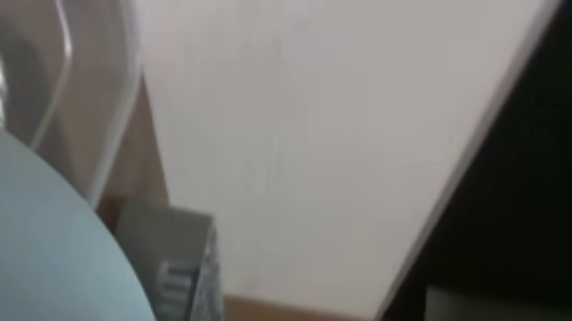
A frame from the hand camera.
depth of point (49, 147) Somewhere near 271 mm.
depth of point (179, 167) Somewhere near 872 mm.
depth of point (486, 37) Somewhere near 641 mm.
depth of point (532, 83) Somewhere near 699 mm.
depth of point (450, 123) Somewhere near 757 mm.
